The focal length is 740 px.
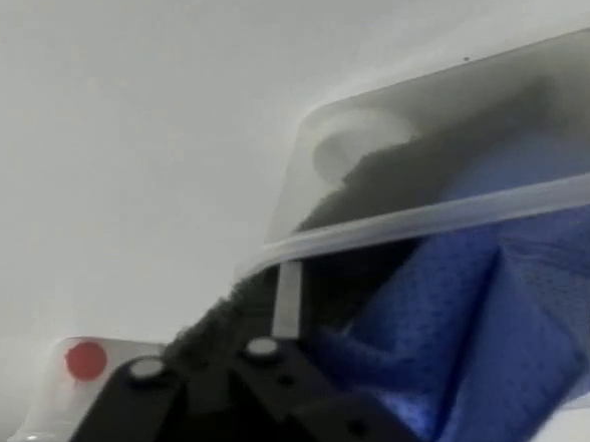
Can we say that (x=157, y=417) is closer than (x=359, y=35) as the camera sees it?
Yes

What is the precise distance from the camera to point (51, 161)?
0.24m

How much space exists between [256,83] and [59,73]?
0.174 feet

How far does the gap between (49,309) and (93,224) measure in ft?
0.29

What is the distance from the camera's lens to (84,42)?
0.630 ft

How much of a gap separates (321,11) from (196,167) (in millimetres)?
79

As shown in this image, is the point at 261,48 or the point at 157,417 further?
the point at 261,48

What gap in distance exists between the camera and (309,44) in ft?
0.63

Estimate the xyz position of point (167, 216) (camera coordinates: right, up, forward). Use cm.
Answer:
(-4.6, 0.1, 27.1)

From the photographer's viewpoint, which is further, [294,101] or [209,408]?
[294,101]

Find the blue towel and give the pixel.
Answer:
(514, 355)

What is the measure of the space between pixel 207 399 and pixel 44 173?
0.15m

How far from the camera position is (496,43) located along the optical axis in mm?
192

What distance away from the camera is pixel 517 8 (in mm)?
181

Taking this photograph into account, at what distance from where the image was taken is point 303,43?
0.19m

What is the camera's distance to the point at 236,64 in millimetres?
199

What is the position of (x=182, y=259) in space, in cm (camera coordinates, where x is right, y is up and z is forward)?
(-4.5, -1.5, 29.9)

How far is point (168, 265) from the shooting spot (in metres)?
0.30
